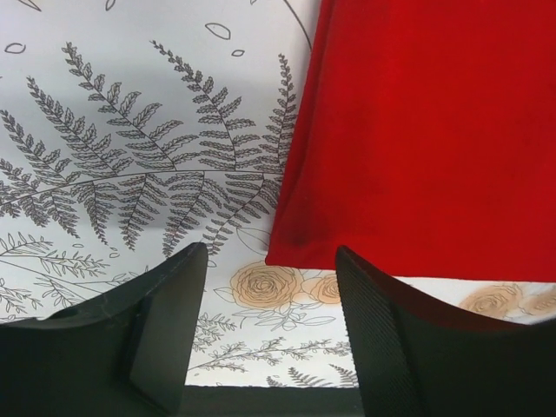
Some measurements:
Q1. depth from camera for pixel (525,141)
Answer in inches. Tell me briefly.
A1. Pixel (525,141) sits 5.4 inches from the camera.

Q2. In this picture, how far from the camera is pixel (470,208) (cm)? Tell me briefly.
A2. The distance from the camera to pixel (470,208) is 15.8 centimeters.

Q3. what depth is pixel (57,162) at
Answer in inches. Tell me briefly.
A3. The estimated depth of pixel (57,162) from the camera is 5.4 inches.

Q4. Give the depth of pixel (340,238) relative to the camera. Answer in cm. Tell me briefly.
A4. From the viewpoint of this photo, pixel (340,238) is 16.3 centimeters away.

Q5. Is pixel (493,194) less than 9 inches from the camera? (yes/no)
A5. yes

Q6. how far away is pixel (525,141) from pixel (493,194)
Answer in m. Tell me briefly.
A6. A straight line from pixel (493,194) to pixel (525,141) would be 0.026 meters long.

